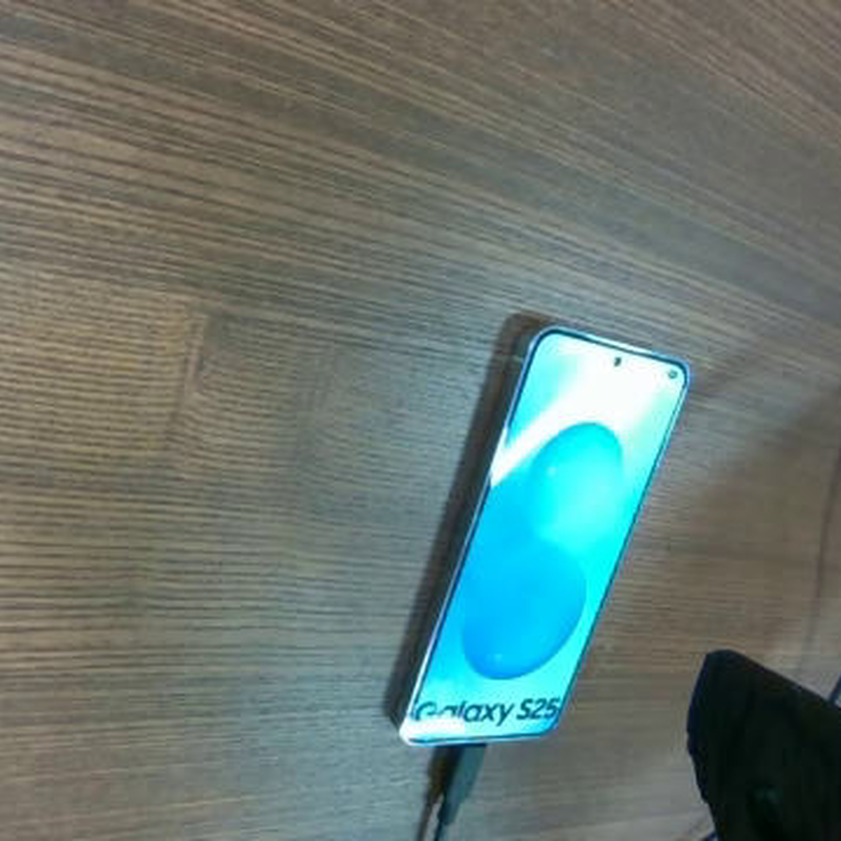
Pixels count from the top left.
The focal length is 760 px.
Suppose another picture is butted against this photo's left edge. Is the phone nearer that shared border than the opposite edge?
no
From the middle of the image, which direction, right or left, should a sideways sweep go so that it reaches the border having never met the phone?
left
